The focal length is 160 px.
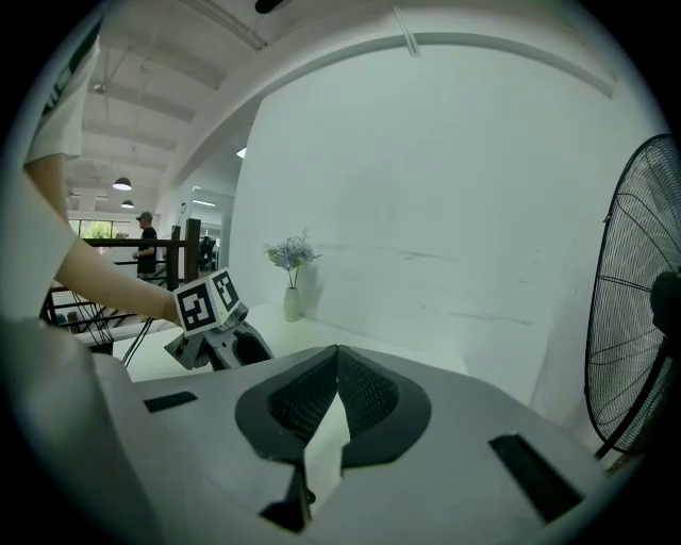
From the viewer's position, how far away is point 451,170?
0.374 m

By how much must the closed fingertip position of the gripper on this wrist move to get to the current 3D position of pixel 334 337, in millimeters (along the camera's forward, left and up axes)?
(385, 10, -167)

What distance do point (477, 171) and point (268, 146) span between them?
0.983 metres

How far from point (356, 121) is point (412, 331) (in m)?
0.784

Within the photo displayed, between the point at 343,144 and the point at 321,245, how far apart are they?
15.97 inches

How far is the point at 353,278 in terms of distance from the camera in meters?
0.526

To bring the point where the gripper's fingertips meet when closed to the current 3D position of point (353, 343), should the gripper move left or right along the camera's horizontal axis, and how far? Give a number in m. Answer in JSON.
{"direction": "right", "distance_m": 0.050}

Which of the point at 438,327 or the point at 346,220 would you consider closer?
the point at 438,327

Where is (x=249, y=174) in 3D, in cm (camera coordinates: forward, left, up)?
(80.7, 54.3, 57.4)

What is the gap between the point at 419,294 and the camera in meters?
0.434

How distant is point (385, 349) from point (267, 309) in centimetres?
50.3

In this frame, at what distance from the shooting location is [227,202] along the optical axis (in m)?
4.133

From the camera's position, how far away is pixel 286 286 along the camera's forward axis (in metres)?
0.665

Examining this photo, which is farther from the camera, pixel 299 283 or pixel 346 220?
pixel 299 283

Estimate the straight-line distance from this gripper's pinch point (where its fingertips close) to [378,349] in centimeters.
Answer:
40.3

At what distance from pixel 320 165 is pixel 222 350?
66.5 centimetres

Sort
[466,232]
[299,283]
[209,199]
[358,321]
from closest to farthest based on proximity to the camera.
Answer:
[466,232] → [358,321] → [299,283] → [209,199]

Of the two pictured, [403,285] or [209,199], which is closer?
[403,285]

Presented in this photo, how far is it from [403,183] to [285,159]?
57.6 centimetres

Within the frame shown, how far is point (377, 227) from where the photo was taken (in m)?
0.485

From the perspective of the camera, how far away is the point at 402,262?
1.491 ft

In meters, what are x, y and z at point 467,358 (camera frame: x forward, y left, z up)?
(0.368, -0.381, -0.265)

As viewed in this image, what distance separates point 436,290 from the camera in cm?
41.3

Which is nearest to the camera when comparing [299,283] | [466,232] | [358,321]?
[466,232]

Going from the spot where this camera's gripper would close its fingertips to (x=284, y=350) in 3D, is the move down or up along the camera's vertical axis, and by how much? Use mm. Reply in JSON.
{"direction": "down", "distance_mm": 170}

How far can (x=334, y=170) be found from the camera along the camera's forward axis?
546 millimetres

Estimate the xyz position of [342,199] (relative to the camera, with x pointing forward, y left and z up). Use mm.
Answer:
(536, -8, 245)
